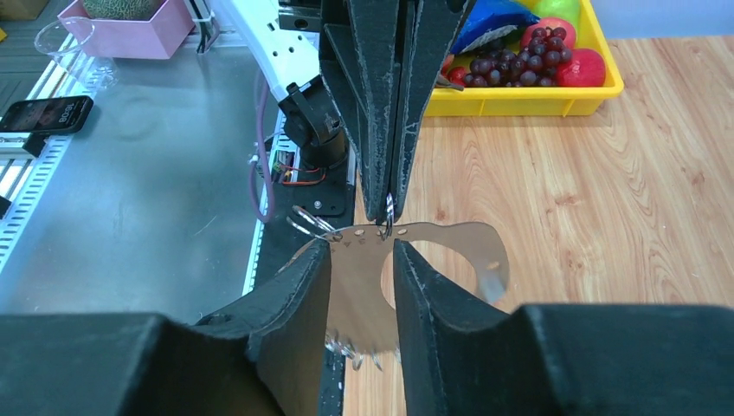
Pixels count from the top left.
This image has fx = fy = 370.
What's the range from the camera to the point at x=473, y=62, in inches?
21.6
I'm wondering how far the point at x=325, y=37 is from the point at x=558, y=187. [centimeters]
44.8
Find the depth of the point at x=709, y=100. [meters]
0.558
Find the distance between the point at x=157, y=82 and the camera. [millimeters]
650
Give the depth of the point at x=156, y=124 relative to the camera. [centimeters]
60.3
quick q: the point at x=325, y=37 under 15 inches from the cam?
yes
